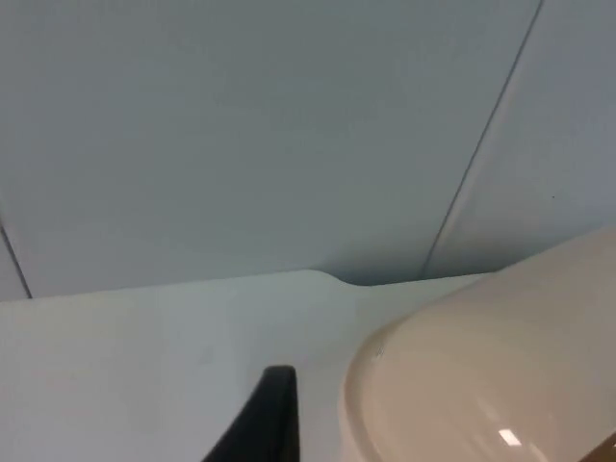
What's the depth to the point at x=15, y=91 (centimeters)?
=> It's about 38.3 cm away.
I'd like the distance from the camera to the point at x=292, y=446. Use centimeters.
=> Looks like 9.7 cm.
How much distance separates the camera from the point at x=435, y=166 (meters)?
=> 0.536 m or so.
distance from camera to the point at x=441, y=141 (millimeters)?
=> Somewhere near 513 mm.
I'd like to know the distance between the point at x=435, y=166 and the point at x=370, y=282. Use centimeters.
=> It comes to 17.3 cm.
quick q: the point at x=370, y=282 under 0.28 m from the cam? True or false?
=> False
